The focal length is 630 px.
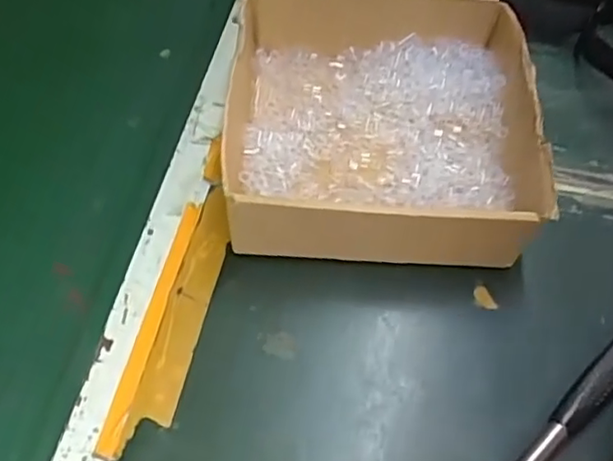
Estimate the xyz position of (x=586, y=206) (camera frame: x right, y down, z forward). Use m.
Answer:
(0.207, -0.018, 0.460)

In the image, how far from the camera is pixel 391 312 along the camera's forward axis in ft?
1.378

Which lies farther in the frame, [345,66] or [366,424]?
[345,66]

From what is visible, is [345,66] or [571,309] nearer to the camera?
[571,309]

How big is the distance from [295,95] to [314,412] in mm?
249

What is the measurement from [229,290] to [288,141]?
12.1cm

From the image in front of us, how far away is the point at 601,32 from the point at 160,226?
0.409 m

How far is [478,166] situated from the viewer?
458 millimetres

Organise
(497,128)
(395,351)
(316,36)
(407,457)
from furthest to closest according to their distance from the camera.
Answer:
(316,36) → (497,128) → (395,351) → (407,457)

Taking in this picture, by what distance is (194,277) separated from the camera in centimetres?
42.8

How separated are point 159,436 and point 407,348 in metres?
0.164

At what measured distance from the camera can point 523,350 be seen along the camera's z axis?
409 millimetres

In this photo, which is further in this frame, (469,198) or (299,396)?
(469,198)

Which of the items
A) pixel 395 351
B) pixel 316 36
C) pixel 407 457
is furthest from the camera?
pixel 316 36

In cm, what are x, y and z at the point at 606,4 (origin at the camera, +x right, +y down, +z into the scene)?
(25.8, -19.4, 53.1)

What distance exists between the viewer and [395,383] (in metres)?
0.397

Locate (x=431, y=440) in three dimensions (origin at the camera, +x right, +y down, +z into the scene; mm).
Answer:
(75, 126, 375)

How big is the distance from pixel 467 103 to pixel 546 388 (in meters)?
0.220

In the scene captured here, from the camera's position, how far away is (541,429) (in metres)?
0.373

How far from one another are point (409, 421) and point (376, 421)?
0.068 feet

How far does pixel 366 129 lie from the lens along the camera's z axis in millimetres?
482

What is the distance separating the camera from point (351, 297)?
1.398ft

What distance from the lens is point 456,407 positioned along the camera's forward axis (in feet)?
1.273
